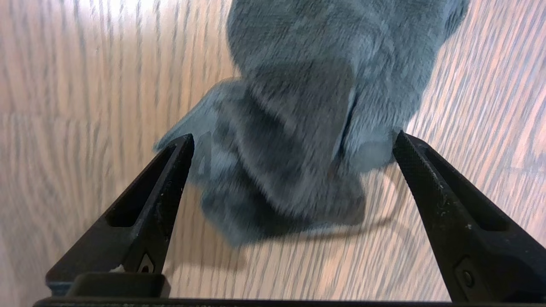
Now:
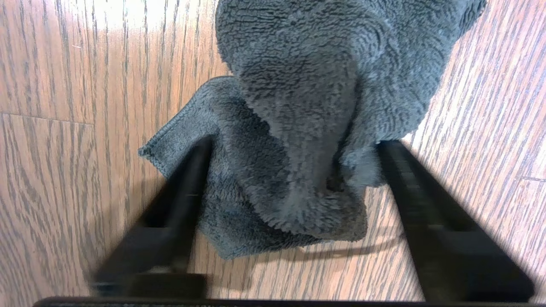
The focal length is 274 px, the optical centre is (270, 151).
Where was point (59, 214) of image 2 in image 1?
[75, 209]
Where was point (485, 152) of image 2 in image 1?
[469, 145]
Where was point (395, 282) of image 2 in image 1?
[389, 266]
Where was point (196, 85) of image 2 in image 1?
[205, 86]
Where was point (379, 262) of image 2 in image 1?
[375, 247]
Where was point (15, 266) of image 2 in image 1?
[34, 258]
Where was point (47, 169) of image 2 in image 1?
[64, 167]
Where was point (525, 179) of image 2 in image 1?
[505, 169]
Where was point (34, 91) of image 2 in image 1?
[52, 94]
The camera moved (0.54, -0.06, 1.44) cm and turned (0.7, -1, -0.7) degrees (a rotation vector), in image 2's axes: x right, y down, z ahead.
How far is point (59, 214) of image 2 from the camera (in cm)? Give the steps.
Match in image 1: (75, 209)
Lens distortion: small
Corrected for the turn = (75, 209) rotated by (-0.7, 1, 0.7) degrees = (81, 209)
Shift in x = 81 - 59 = 22 px
Pixels from centre = 81 - 270 = -189 px
Depth = (focal length * move right - pixels from centre * move ahead) / shift = (274 * 0.54 - (-189) * 1.44) / 22 = (147.96 - (-272.16)) / 22 = 420.12 / 22 = 19.1 cm
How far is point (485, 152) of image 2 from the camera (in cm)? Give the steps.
Match in image 1: (469, 145)
Lens distortion: too large to triangulate
Estimated depth: about 17.0 cm
